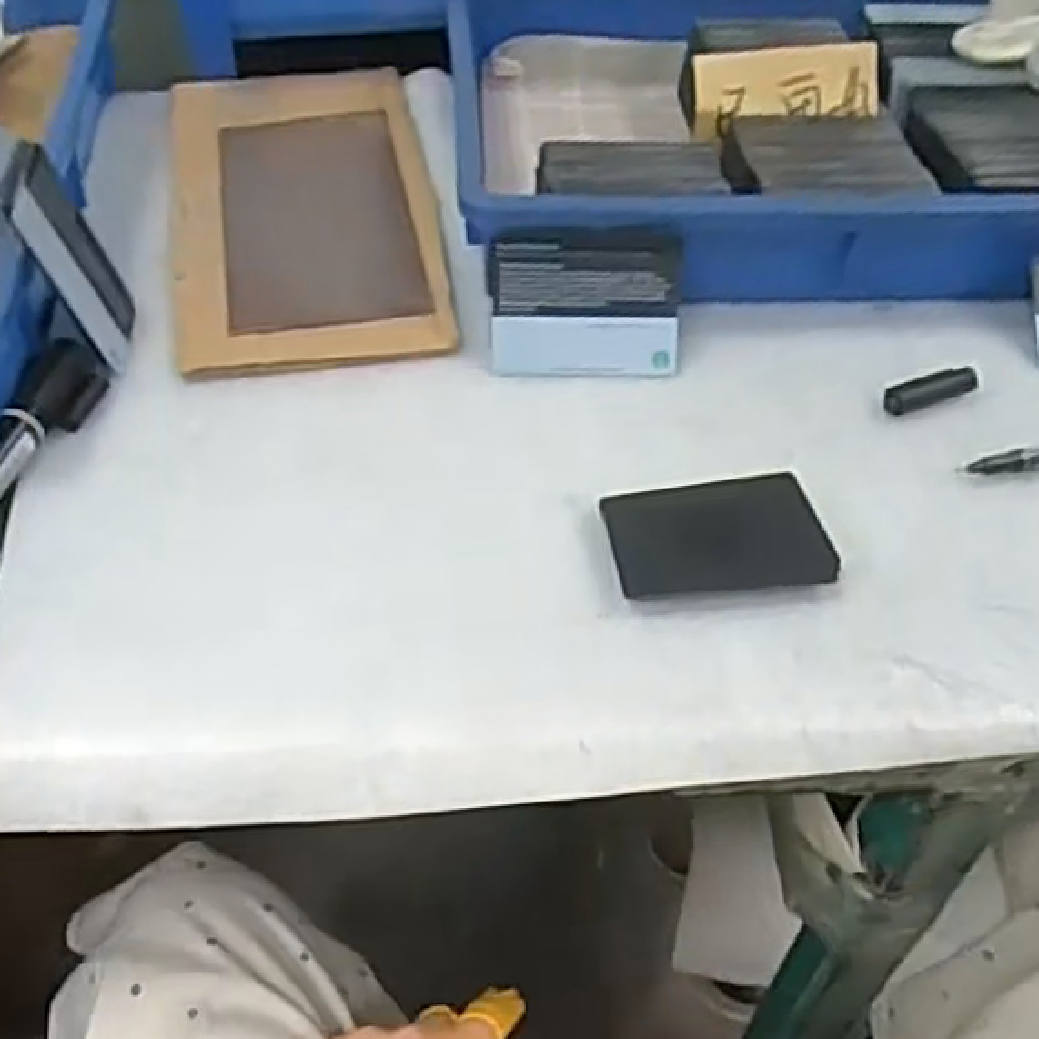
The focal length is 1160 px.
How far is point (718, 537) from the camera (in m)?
0.463
